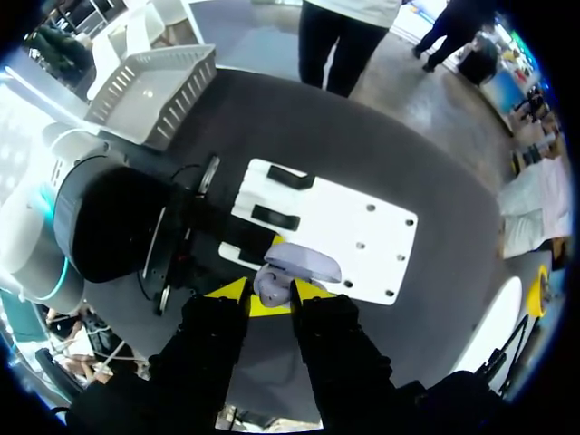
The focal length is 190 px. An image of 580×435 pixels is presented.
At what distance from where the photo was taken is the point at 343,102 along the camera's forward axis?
30.3cm

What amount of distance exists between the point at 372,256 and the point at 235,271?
8.18 inches

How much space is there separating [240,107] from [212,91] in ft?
0.277

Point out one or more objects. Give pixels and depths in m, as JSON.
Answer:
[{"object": "flat white rectangular board", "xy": [362, 227], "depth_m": 0.269}]

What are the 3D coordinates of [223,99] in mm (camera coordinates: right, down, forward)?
(-105, -214, 310)

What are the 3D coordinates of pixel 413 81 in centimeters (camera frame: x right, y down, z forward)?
(120.4, -116.6, 108.7)

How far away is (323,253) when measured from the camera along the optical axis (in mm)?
267

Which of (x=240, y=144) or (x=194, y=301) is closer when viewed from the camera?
(x=194, y=301)

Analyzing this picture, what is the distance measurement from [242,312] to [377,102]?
4.827 ft

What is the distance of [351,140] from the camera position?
292 millimetres

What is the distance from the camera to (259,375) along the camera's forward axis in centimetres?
24.7

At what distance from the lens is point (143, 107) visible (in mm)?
323

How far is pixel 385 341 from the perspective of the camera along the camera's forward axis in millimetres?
245

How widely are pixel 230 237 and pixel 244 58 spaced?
1.622 metres

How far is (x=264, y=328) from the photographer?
0.260 m

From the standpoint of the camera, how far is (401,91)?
107.8 cm

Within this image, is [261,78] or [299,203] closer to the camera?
[299,203]

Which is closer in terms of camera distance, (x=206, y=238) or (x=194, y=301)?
(x=194, y=301)
